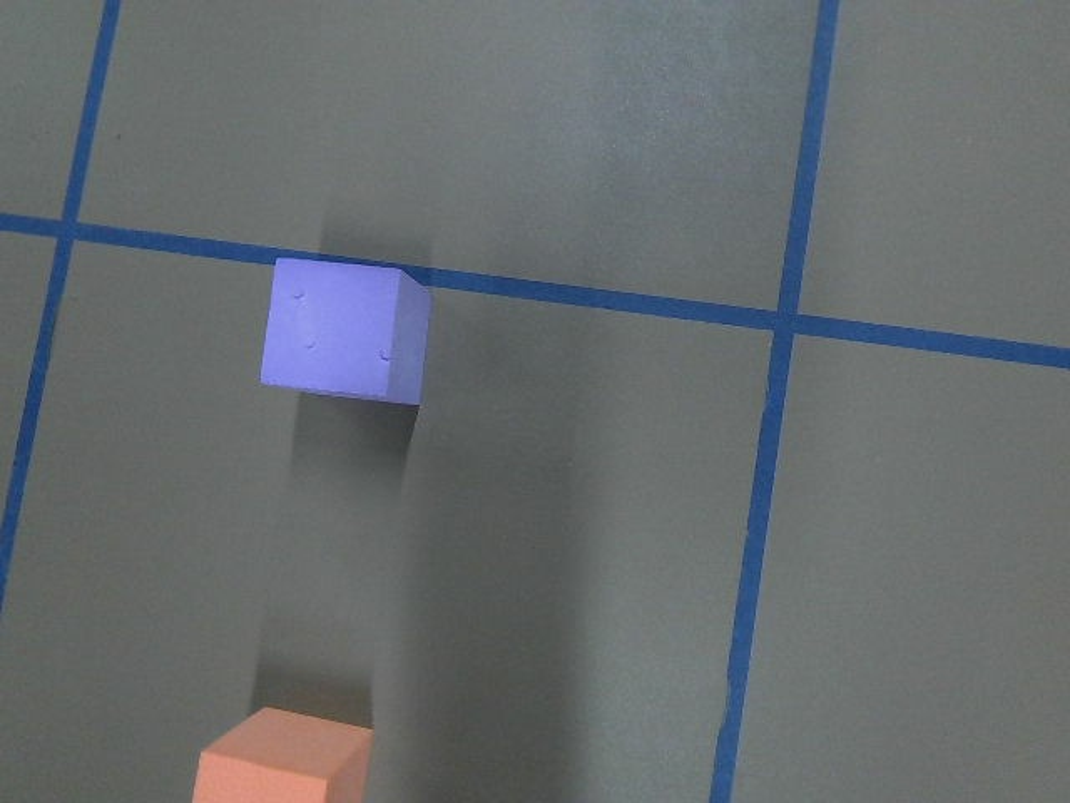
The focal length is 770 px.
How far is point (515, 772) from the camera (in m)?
0.39
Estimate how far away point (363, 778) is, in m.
0.39
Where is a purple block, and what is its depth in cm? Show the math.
Position in the image: (346, 325)
Edge pixels: (269, 320), (425, 339)
Apparent size = √((425 − 269)² + (339 − 320)²) = 157 px
Real size ≈ 7.8 cm
Depth = focal length × real size / apparent size = 770 × 7.8 / 157 = 38.3 cm
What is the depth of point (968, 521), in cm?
37.8
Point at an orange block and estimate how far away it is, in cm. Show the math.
Position in the image: (285, 756)
Edge pixels: (201, 755), (368, 755)
Apparent size = 368 − 201 = 167 px
Real size ≈ 8.0 cm
Depth = focal length × real size / apparent size = 770 × 8.0 / 167 = 36.9 cm
